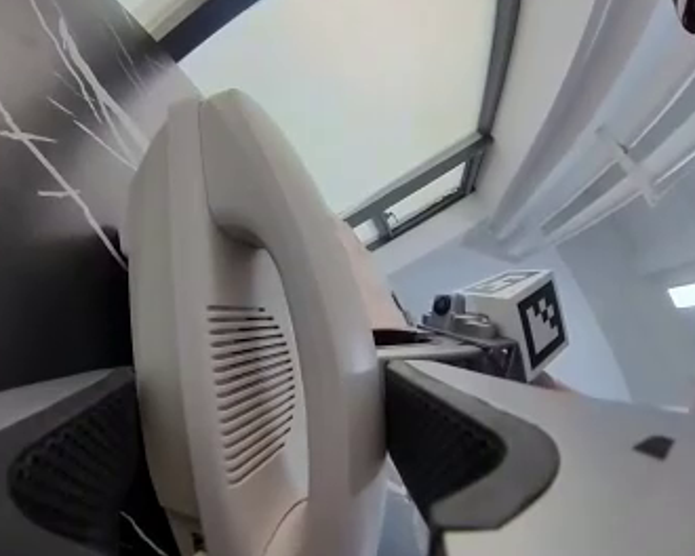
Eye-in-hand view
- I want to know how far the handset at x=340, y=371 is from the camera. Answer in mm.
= 99
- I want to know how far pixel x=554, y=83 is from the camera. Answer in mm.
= 1087
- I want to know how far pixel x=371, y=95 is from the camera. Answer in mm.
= 1123
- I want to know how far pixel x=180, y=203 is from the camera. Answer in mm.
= 95
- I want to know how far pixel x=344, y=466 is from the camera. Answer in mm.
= 99
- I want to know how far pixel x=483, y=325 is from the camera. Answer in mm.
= 242
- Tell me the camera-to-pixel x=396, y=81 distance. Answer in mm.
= 1114
